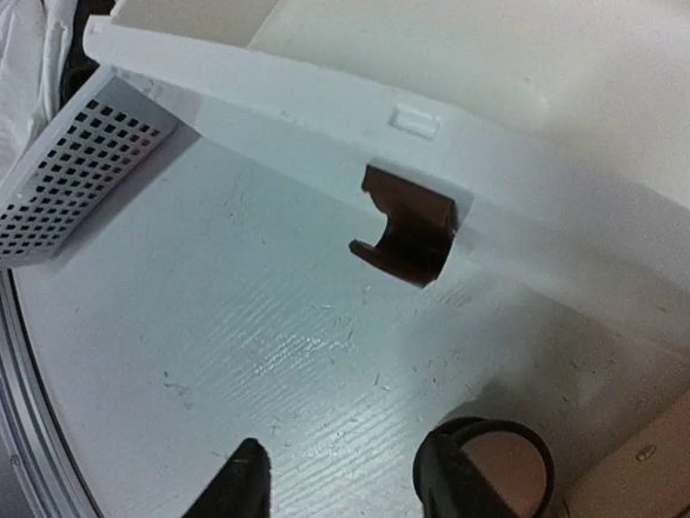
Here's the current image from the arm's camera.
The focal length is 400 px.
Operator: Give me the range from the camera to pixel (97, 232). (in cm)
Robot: 28.8 cm, roughly.
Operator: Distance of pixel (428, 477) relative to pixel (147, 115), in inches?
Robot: Around 10.1 in.
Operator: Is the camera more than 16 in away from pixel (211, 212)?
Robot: no
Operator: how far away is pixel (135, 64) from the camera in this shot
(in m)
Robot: About 0.099 m from the camera.
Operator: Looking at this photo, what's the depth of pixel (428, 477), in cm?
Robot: Maybe 8.9 cm.
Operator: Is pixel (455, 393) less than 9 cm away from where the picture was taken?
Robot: no
